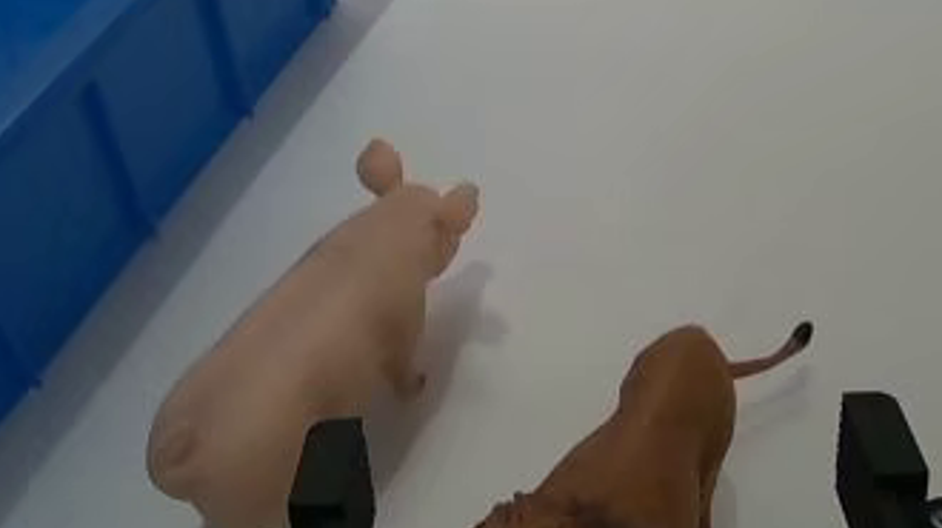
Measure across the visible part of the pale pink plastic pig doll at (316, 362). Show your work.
Real span ≈ 8.6 cm
Opposite edges: (199, 509), (458, 186)
Span in pixels = sqrt((458 - 199)^2 + (509 - 186)^2) = 414 px
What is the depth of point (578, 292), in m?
0.279
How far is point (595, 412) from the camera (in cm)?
25.6
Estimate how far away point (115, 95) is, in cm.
24.9
